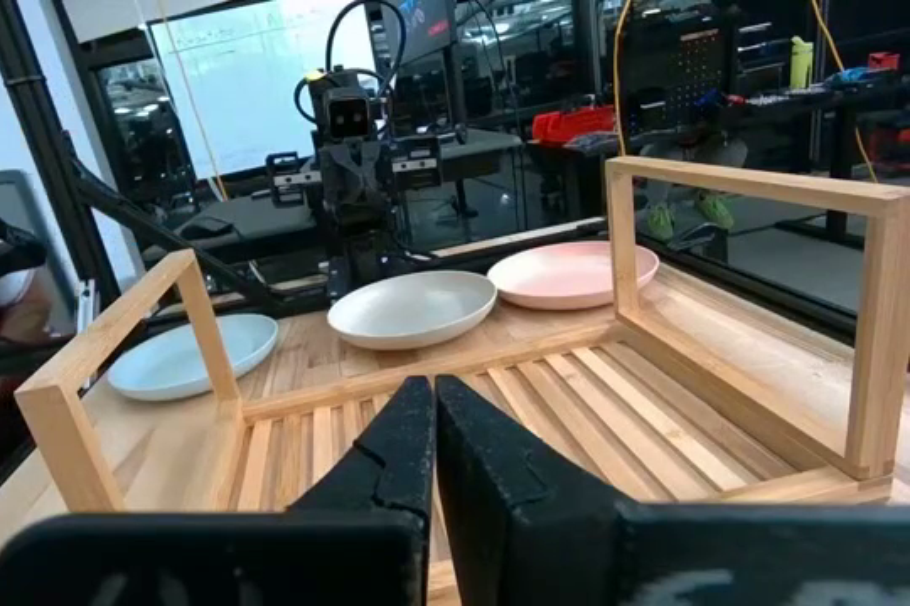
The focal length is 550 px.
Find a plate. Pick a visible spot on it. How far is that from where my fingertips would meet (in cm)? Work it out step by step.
Where the fingertips would meet: at (435, 397), depth ≈ 10.9 cm
Plate: at (410, 312), depth ≈ 67.3 cm
Forward = object depth − fingertip depth = 67.3 − 10.9 = 56.4 cm
Right of the fingertips ≈ 2.4 cm
Down from the fingertips ≈ -0.8 cm
Total distance = √(forward² + right² + down²) = √(56.4² + 2.4² + (-0.8)²) = 56.5 cm
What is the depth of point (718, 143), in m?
2.343
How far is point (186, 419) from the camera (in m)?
0.526
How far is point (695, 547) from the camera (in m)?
0.036
